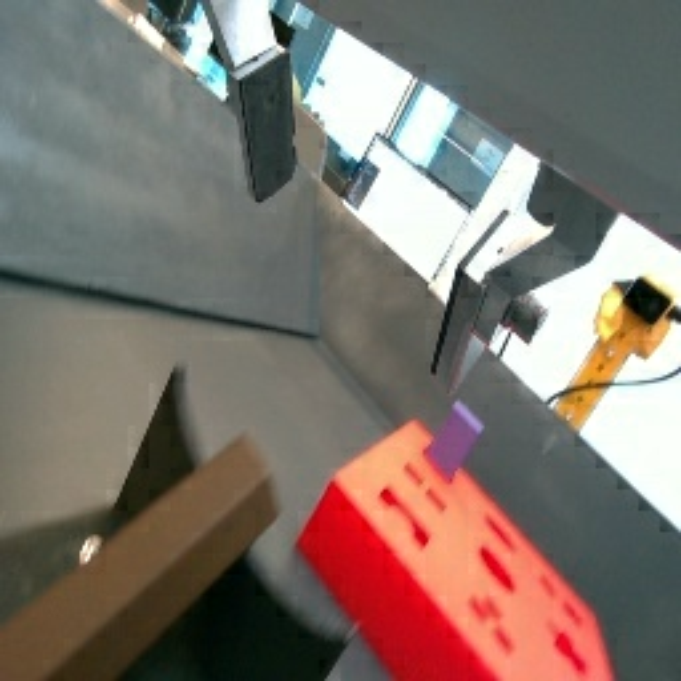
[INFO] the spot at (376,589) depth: 27 cm.
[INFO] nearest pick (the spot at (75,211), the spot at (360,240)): The spot at (75,211).
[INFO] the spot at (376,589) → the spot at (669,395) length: 259 cm.
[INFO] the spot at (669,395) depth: 217 cm.
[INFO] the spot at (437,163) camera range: 404 cm.
